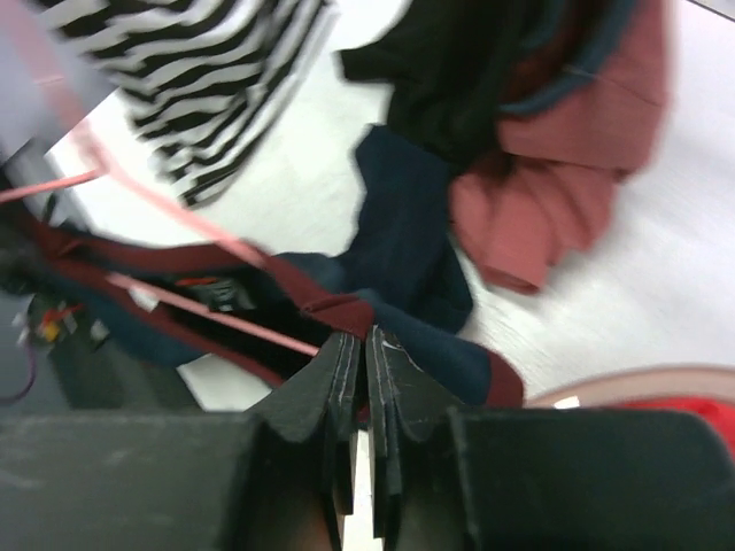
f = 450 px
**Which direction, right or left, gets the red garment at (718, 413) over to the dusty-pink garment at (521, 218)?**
Left

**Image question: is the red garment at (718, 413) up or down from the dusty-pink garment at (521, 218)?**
Down

